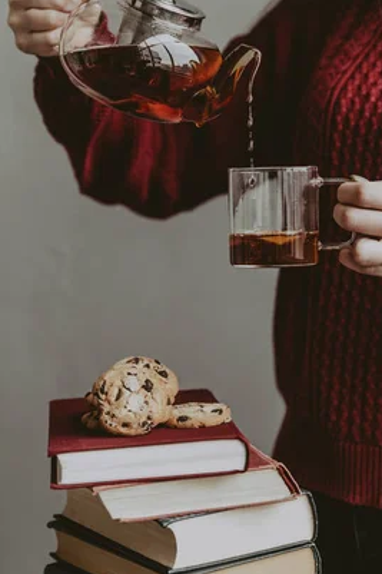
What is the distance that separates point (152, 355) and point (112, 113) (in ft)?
1.46

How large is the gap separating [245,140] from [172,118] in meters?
0.34

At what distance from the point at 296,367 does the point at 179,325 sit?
15.4 inches

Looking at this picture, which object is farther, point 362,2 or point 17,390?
point 17,390

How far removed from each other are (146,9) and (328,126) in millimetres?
299

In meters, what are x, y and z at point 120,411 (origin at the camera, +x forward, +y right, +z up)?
(0.94, -0.06, -0.11)

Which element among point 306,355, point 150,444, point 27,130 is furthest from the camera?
point 27,130

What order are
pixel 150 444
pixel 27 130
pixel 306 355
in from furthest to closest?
1. pixel 27 130
2. pixel 306 355
3. pixel 150 444

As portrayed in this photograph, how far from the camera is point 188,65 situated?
1.00 meters

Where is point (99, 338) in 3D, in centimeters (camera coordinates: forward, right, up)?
(160, -14, -8)

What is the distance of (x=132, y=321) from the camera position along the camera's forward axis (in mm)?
1604

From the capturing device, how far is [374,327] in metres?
1.16

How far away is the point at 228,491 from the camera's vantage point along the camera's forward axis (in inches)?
36.5

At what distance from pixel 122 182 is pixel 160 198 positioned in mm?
68

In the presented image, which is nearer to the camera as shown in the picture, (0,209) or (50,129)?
(50,129)

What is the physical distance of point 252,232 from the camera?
1.01 metres

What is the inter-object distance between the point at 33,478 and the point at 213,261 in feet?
1.47

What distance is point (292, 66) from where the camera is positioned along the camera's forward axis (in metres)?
1.34

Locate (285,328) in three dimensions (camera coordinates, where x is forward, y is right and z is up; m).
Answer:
(1.27, 0.12, -0.05)

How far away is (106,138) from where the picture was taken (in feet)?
4.33

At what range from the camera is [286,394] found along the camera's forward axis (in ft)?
4.15

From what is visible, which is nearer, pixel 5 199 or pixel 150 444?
pixel 150 444

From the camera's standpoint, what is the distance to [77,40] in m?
1.03
